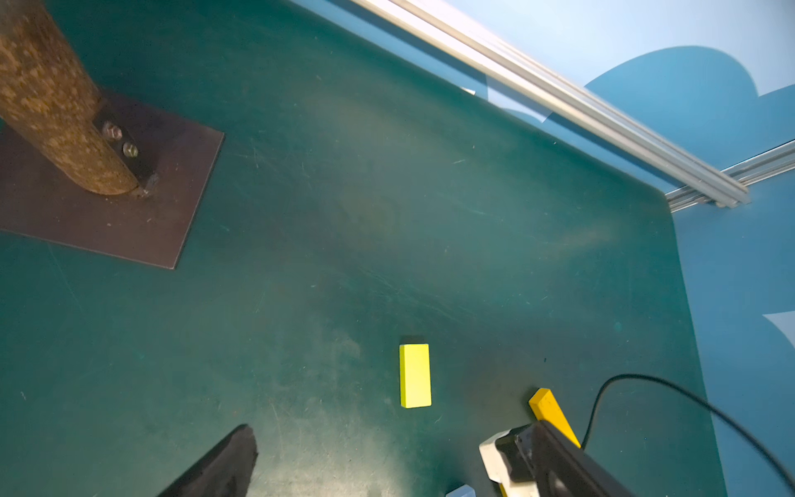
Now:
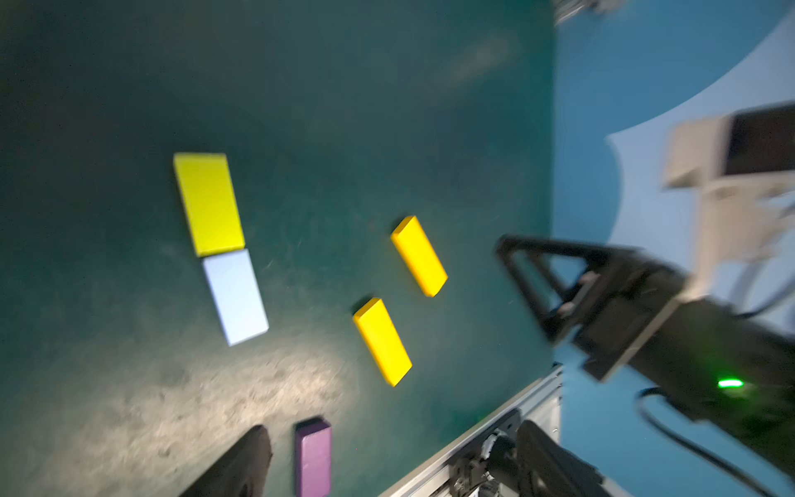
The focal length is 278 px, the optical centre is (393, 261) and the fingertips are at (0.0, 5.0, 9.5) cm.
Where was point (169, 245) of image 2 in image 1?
[389, 396]
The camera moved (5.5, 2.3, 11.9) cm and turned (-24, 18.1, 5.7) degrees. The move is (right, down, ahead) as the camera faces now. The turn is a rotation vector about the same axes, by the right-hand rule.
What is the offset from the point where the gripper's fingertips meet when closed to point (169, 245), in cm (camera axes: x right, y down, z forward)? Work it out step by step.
Match in image 1: (389, 396)
Lens distortion: small
Without the rotation = (389, 396) rotated by (24, -18.1, -5.7) degrees = (309, 277)
Parallax in x = 309 − 169 = 140 px
Pixels from centre = 309 − 393 = -84 px
Depth = (focal length × move right − pixels from centre × move ahead) / parallax = (278 × 5.5 − (-84) × 11.9) / 140 = (1529 − (-999.6)) / 140 = 2528.6 / 140 = 18.1 cm
Right of the camera = (x − centre x) × depth / focal length = (169 − 393) × 18.1 / 278 = -14.6 cm
Down from the camera = (y − centre y) × depth / focal length = (245 − 261) × 18.1 / 278 = -1.0 cm
From the fingertips = (right, down, depth) − fingertips = (-14.6, -1.0, 18.1) − (0.0, 5.0, 9.5) = (-14.6, -6.0, 8.6) cm
Between the fingers? no
